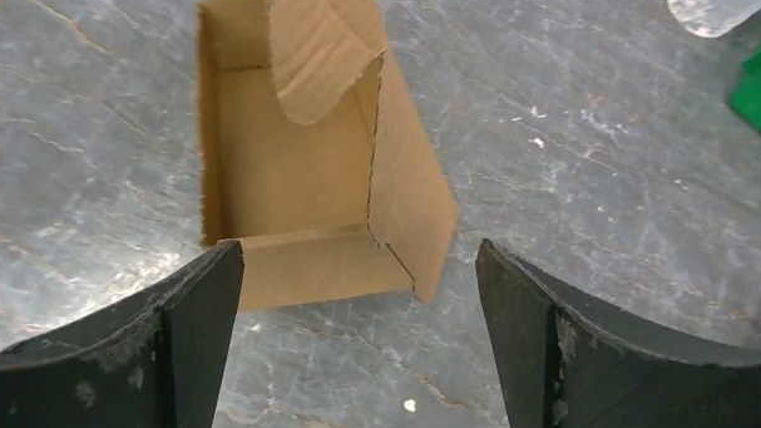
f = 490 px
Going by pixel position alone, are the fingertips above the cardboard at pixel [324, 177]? No.
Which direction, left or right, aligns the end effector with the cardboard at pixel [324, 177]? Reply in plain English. Easy: left.
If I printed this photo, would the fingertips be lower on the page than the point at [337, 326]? No.
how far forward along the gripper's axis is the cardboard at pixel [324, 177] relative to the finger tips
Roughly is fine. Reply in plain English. 12 centimetres in the pointing direction.
